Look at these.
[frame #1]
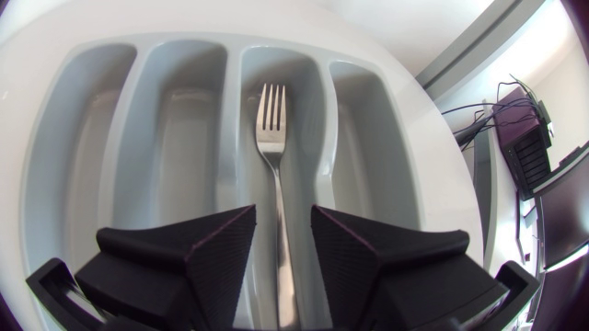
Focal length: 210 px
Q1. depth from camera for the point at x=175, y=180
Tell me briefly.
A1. 13.4cm, roughly.

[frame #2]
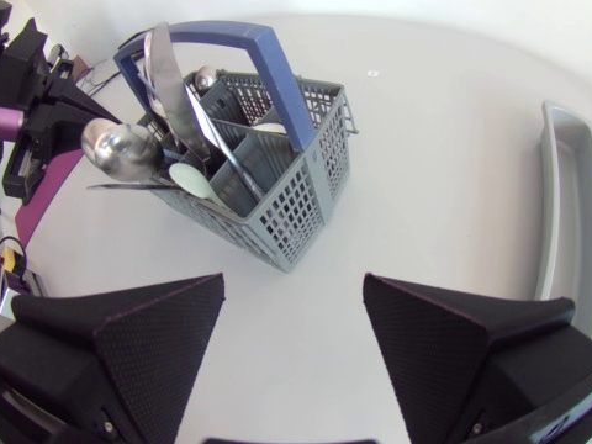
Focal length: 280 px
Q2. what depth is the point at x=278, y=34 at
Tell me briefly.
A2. Roughly 56.2cm from the viewpoint.

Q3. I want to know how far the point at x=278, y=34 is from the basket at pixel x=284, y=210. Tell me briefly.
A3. Best guess: 56.0cm.

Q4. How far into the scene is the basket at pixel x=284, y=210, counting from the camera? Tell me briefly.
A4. Roughly 21.1cm from the viewpoint.

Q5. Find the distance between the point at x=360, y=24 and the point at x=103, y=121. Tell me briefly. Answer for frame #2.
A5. Straight line: 59.4cm.

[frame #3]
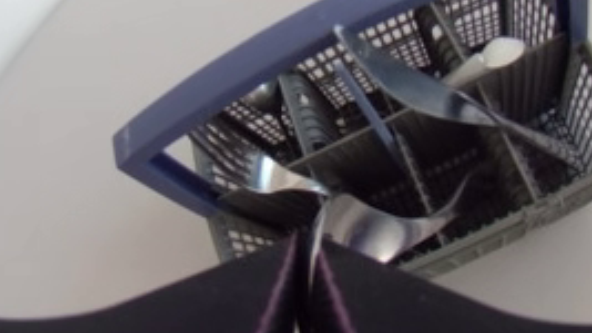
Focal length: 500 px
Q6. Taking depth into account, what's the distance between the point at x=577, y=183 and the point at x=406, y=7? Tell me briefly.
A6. Somewhere around 12.2cm.

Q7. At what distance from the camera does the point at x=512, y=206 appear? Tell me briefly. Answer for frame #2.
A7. The depth is 24.8cm.

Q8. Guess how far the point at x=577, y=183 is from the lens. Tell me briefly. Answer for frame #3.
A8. I'd estimate 20.8cm.

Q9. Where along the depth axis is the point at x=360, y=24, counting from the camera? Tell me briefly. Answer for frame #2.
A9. About 51.4cm from the camera.

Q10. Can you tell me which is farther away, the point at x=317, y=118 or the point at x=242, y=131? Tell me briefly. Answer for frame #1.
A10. The point at x=242, y=131 is the more distant one.

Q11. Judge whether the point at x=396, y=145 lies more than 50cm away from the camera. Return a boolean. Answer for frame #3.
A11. False

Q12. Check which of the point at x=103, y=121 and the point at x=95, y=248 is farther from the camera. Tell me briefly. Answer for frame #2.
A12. The point at x=95, y=248 is deeper.

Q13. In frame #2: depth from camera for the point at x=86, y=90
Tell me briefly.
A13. 84.4cm.

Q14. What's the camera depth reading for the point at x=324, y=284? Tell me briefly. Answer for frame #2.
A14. About 26.6cm from the camera.

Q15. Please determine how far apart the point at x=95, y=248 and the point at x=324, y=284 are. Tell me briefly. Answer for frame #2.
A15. That's roughly 36.4cm.

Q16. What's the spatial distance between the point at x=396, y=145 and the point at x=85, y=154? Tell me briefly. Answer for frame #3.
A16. Roughly 36.5cm.

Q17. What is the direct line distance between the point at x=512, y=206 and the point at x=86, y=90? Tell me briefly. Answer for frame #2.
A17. ~138.5cm

